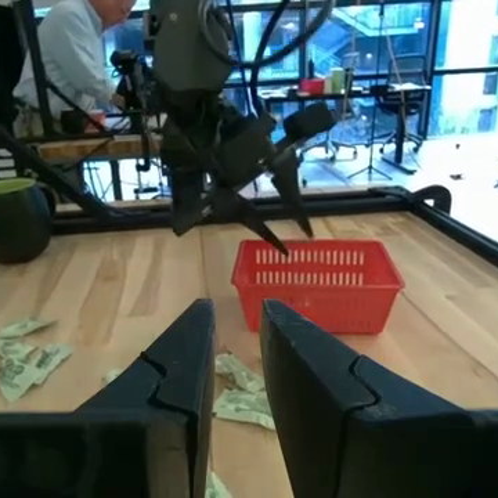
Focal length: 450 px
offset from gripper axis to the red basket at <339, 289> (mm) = right by 108, then down by 117
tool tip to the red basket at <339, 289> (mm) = 304
